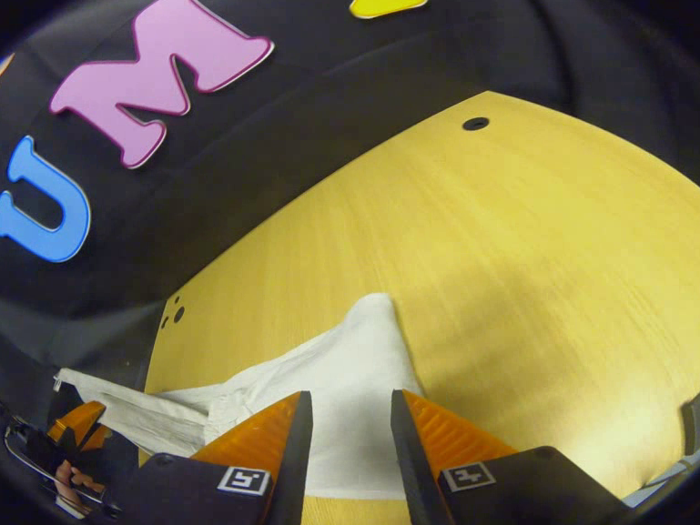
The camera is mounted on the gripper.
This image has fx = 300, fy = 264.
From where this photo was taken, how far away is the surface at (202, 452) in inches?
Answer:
2.9
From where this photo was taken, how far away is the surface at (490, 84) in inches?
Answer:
19.8
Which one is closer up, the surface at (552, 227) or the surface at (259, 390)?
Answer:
surface at (552, 227)
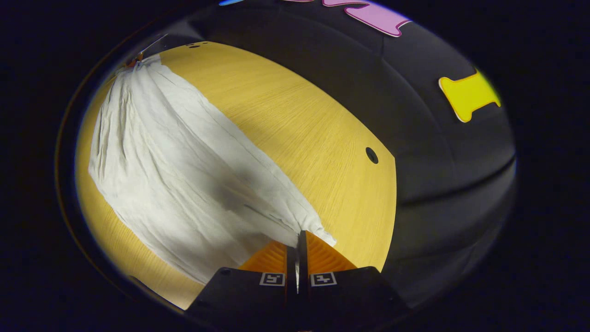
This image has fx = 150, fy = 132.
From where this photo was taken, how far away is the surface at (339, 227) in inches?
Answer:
7.8
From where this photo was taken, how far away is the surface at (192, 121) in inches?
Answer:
5.8
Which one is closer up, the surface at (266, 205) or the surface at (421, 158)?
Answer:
surface at (266, 205)
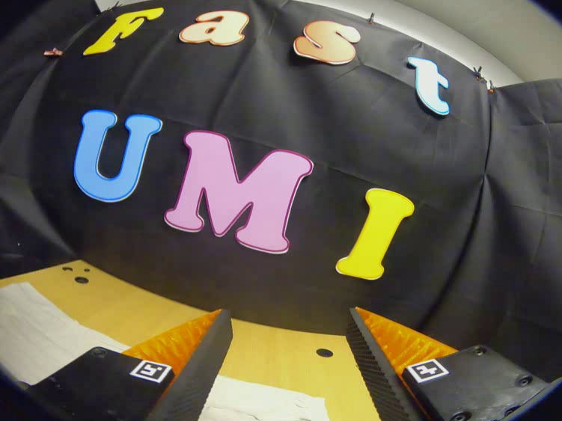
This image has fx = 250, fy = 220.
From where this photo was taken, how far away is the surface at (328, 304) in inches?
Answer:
26.9
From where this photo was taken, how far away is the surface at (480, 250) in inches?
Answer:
24.5
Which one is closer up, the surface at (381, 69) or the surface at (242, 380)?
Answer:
surface at (242, 380)
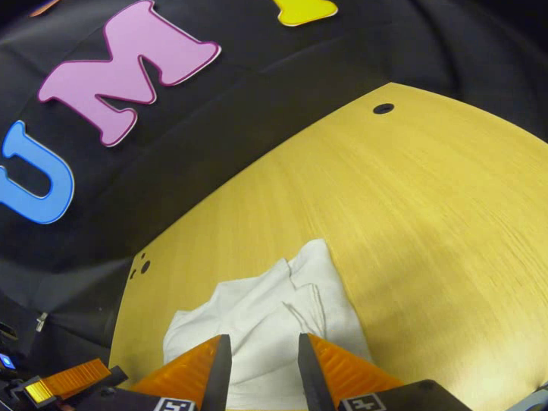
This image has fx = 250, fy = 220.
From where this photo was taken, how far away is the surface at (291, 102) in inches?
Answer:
21.7
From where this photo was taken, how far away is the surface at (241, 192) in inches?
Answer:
23.8
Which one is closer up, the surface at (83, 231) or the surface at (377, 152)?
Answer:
surface at (377, 152)
